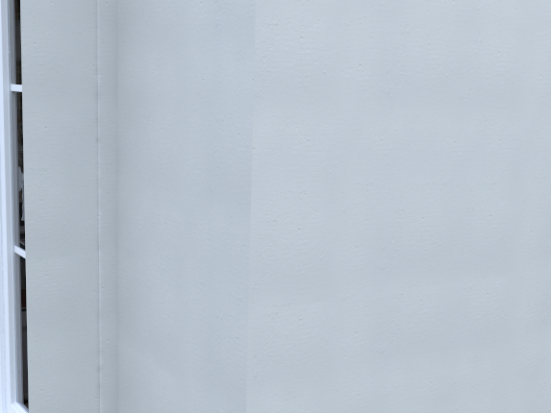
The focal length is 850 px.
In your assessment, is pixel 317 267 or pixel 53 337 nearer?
pixel 317 267

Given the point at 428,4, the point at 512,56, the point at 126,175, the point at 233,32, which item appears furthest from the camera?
the point at 126,175

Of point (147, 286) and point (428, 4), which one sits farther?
point (147, 286)

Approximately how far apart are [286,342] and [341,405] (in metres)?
0.24

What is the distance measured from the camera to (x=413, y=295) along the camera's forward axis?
2075 millimetres

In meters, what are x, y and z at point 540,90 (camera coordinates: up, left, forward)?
(0.30, -0.68, 2.22)

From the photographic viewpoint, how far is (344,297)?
195cm

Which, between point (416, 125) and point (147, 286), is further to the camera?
point (147, 286)

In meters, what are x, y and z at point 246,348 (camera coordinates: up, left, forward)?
(-0.31, 0.06, 1.83)

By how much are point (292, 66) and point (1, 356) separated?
1772mm

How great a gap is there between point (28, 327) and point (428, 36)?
1280 mm

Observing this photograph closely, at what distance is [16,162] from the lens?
286cm

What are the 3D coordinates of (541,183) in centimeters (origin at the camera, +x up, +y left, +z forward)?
(6, -70, 228)

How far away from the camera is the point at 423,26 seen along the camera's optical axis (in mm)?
1970

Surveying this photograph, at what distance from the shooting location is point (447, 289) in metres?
2.14

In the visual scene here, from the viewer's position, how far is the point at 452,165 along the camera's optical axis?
2085 millimetres

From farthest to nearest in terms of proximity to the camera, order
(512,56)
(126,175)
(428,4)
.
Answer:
1. (126,175)
2. (512,56)
3. (428,4)

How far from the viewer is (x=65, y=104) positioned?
2242 millimetres

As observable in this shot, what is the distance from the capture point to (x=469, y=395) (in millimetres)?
2239

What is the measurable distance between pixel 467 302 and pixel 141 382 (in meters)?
0.89

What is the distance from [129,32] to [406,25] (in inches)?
29.1

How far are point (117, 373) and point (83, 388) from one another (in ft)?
0.36

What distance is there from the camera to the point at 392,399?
2.08 m
